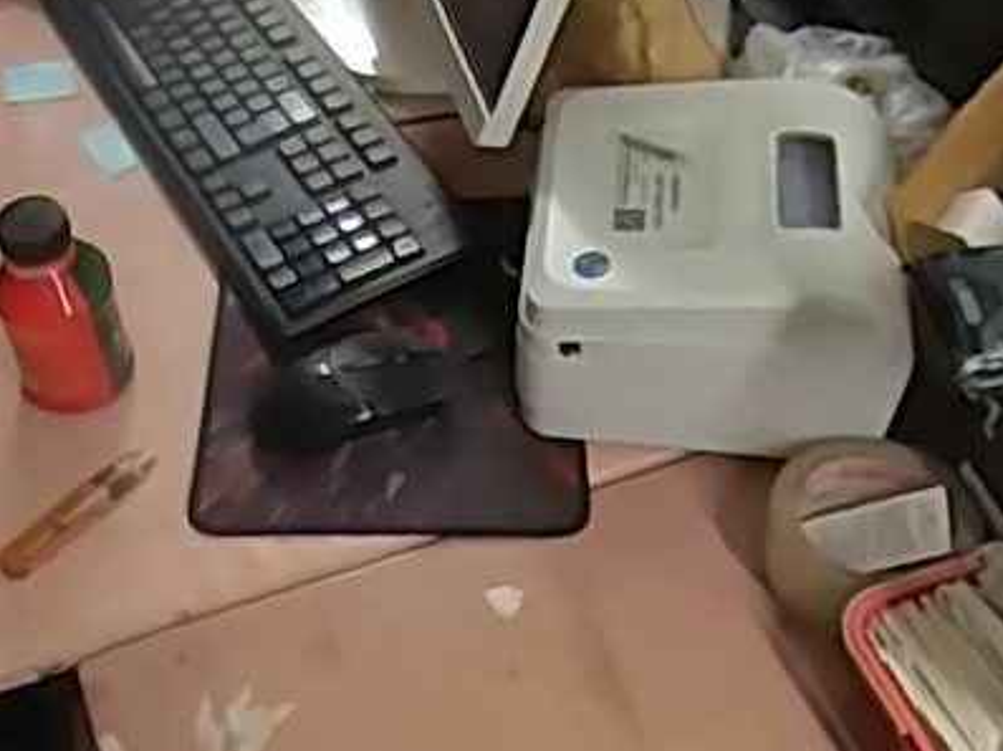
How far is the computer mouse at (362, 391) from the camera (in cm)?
84.6
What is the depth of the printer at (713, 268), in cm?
81.1
